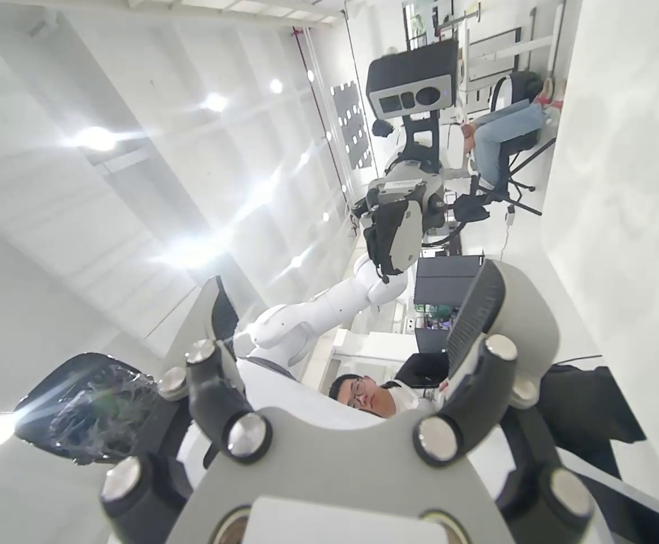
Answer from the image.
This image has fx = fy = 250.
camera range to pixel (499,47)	247.3 cm.
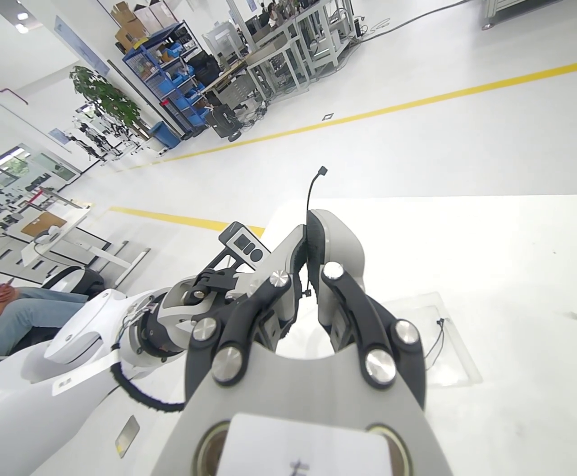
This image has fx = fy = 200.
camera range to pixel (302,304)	37.1 cm.
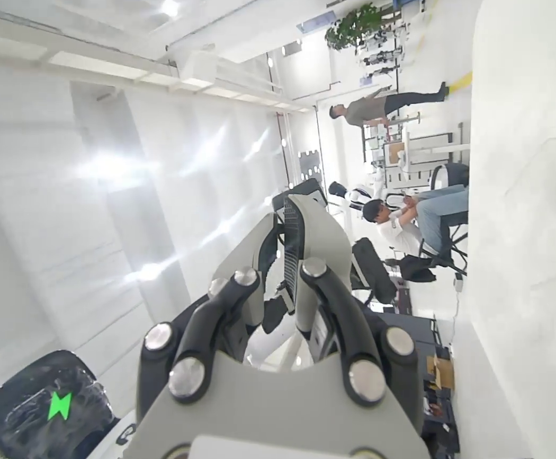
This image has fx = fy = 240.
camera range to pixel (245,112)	586.4 cm.
